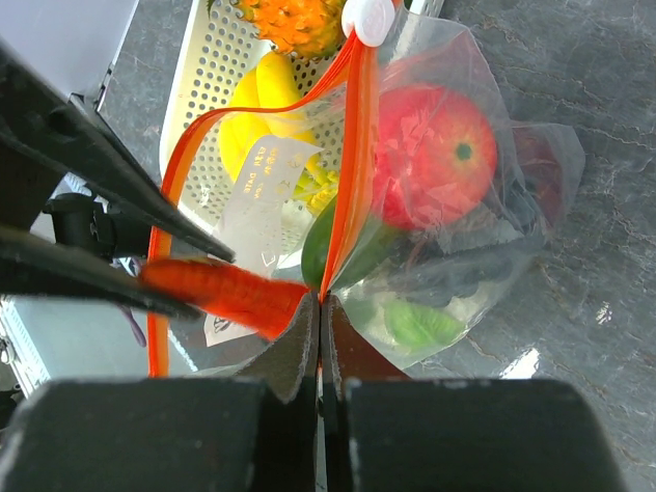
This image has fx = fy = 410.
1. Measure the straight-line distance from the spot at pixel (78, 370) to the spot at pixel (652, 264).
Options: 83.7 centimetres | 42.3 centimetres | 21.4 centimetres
83.7 centimetres
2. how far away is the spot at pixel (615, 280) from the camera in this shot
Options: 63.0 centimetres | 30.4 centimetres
30.4 centimetres
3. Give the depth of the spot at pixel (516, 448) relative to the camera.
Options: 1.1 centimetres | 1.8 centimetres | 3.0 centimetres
3.0 centimetres
